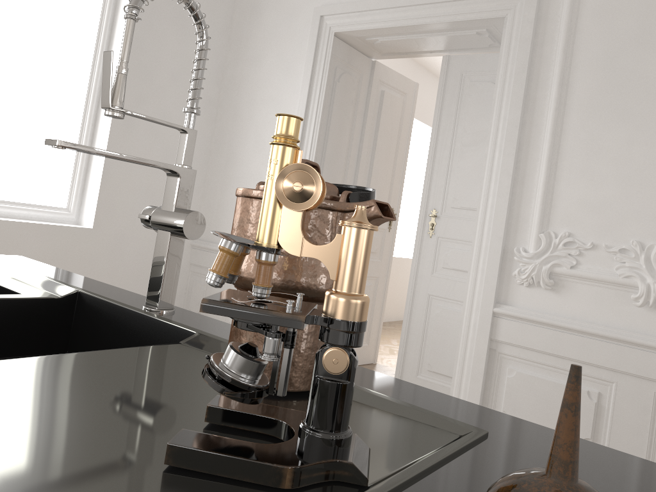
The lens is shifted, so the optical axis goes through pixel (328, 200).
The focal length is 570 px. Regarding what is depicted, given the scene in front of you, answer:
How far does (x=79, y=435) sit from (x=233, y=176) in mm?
3896

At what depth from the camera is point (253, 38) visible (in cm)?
438

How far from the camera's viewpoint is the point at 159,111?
4079 mm

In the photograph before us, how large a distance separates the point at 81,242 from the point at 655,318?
3.32 m

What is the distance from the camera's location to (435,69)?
23.8 feet

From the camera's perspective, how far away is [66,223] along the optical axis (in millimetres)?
3796

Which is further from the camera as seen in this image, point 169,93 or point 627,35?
point 169,93

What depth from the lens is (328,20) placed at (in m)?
3.95

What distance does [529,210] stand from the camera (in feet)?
9.86

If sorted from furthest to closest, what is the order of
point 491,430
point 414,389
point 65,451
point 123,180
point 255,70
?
point 255,70 > point 123,180 > point 414,389 > point 491,430 > point 65,451

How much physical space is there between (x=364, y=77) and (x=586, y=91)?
5.97 feet

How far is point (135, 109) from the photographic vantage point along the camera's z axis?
3.92 meters

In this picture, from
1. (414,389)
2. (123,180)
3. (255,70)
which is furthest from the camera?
(255,70)

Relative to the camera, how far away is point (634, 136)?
109 inches

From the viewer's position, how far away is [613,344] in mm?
2677

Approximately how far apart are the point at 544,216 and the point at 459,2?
137 centimetres

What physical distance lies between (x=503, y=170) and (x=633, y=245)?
28.9 inches

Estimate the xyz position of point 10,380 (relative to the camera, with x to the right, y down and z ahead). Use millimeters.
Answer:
(-326, 185, 581)

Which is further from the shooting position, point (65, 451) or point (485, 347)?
point (485, 347)

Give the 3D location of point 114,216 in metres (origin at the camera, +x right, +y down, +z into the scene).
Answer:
(-1.46, 0.11, 3.88)

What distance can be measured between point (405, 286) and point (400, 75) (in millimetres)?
3521

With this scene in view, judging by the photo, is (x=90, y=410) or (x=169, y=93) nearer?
(x=90, y=410)

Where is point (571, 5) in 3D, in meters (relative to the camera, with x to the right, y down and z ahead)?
(1.28, -1.03, 2.99)
